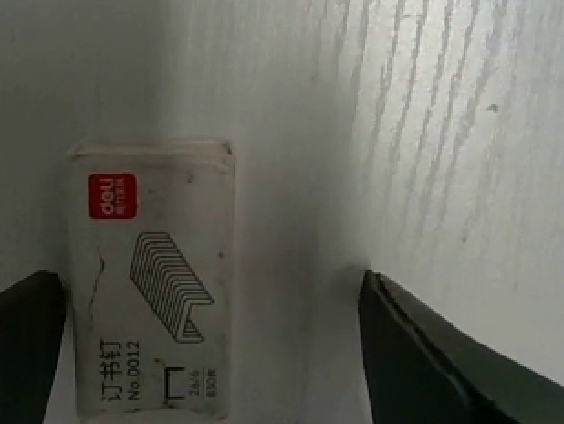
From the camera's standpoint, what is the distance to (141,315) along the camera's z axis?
0.134 metres

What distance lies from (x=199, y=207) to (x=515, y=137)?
6.5 cm

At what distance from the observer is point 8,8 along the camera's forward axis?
0.131m

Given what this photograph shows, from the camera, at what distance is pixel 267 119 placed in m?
0.141

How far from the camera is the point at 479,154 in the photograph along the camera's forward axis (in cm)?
14.6

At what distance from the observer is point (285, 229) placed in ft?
0.485

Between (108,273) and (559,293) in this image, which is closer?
(108,273)

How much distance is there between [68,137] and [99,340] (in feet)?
0.132

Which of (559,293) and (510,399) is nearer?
(510,399)

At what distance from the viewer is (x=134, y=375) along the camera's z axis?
138 millimetres

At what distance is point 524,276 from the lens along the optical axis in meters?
0.154

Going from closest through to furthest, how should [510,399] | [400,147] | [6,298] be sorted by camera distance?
[510,399], [6,298], [400,147]

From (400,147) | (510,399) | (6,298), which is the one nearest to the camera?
(510,399)

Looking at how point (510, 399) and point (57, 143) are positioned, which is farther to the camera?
point (57, 143)

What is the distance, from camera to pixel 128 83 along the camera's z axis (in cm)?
13.7

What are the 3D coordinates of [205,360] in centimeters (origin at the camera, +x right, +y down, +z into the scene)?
(-1.5, 2.9, 13.8)

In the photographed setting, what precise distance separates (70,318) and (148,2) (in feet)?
0.221

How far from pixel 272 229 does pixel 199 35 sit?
41 millimetres

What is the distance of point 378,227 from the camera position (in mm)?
149

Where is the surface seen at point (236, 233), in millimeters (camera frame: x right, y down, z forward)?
(-10, 4, 147)

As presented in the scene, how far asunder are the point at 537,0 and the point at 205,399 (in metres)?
0.100

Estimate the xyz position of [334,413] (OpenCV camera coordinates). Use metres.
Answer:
(0.012, 0.045, 0.161)

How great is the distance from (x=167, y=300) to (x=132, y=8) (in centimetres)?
5.5
